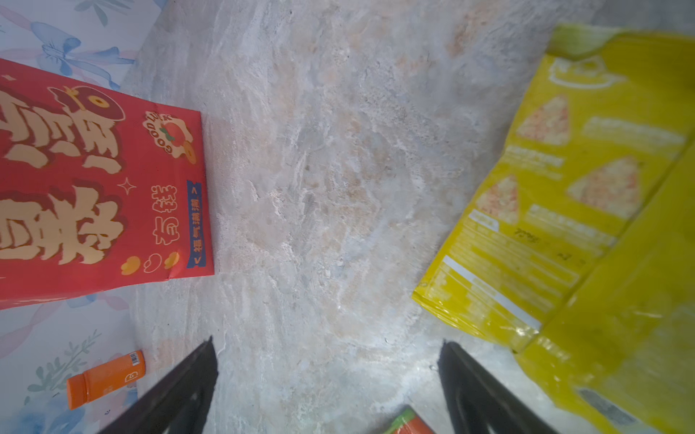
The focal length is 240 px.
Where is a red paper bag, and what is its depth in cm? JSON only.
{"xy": [105, 222], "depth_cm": 21.5}
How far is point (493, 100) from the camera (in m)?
0.14
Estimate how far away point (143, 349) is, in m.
0.51
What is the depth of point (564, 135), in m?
0.10
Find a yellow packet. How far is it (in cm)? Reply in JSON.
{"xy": [604, 122], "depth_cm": 9.7}
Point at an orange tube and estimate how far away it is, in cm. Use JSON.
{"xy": [107, 377], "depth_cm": 45.9}
